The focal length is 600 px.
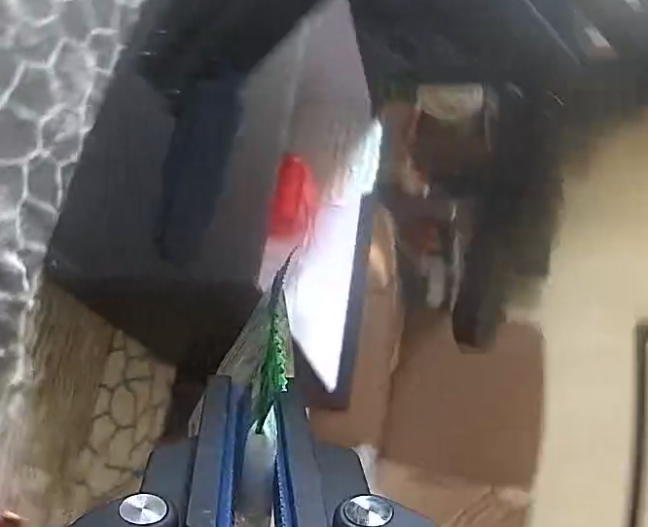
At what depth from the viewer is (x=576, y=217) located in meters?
2.174

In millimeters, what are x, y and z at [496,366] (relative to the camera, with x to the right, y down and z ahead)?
(563, 332, 1867)

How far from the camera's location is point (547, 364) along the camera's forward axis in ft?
6.544

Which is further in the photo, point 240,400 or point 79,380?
point 79,380

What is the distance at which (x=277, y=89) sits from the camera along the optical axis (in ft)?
0.977

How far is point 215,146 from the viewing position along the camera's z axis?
0.166 metres

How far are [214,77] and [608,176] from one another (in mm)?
2384

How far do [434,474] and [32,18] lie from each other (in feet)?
5.416

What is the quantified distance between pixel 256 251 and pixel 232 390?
0.147 metres

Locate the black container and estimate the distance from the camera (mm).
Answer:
(126, 213), 284 mm

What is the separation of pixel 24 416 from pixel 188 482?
22.9 cm

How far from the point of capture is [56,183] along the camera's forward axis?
0.290m

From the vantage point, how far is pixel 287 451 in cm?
9.6

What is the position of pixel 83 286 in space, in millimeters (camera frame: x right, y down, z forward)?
(-121, 12, 286)

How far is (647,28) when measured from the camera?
10.7 centimetres

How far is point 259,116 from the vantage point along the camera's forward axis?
0.291 meters

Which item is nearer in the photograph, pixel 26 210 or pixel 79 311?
pixel 26 210

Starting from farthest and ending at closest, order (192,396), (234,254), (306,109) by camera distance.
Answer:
(306,109) → (192,396) → (234,254)

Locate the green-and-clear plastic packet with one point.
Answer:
[272,360]
